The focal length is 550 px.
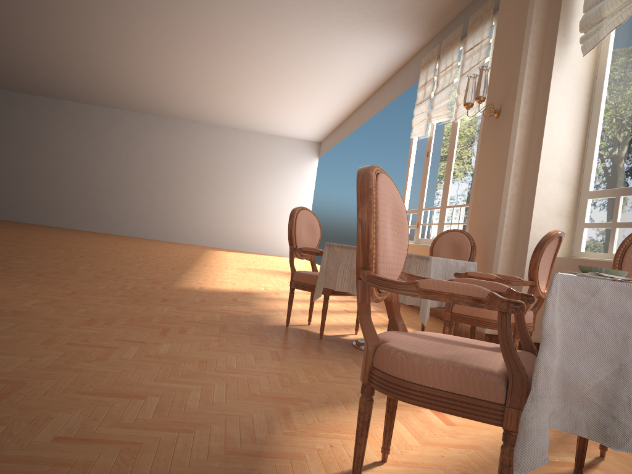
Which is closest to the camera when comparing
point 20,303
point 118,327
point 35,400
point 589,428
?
point 589,428

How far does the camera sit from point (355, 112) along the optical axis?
44.4 feet

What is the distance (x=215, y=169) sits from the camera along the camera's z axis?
1807 centimetres

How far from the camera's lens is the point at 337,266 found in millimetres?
3598

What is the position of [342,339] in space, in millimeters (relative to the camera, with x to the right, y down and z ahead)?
(189, 688, 3944)

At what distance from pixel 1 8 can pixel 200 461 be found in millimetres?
10792

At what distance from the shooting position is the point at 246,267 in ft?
33.9

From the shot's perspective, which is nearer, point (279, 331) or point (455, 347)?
point (455, 347)

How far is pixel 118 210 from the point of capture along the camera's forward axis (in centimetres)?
1760

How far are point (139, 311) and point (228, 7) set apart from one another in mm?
5977

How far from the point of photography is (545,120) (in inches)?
162

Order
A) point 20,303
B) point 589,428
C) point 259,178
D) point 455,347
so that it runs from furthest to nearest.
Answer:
point 259,178 > point 20,303 > point 455,347 > point 589,428

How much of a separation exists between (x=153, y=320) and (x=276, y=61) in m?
7.98

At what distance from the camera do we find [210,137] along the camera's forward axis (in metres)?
18.0

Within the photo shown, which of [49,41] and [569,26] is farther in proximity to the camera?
[49,41]

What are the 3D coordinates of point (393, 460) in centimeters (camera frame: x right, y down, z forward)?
(25, 71, 179)

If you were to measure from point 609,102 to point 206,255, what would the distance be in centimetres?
1002

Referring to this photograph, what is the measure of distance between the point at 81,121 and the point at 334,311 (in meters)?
14.9

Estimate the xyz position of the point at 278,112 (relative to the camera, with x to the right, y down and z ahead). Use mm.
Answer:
(-1035, -3574, 14926)

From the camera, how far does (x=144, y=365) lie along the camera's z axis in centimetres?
252

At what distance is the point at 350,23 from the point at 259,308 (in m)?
5.25

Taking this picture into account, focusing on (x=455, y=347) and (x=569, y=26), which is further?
(x=569, y=26)

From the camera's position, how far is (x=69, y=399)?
76.8 inches
